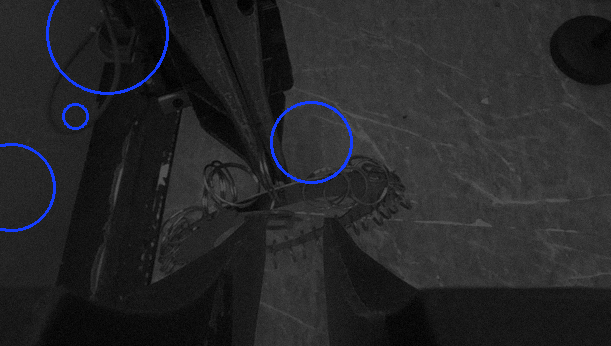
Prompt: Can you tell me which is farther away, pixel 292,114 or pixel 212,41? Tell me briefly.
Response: Pixel 292,114, I'd say.

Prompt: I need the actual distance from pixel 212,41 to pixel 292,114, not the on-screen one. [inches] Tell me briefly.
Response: 15.2 inches

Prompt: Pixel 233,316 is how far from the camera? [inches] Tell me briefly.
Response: Estimated at 3.5 inches.

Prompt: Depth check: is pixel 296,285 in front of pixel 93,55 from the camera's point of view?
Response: yes

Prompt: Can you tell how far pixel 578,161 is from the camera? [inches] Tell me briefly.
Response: 20.5 inches.

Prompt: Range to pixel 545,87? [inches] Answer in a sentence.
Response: The depth is 21.8 inches.

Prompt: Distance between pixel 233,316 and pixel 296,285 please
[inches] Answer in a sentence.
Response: My estimate is 16.1 inches.

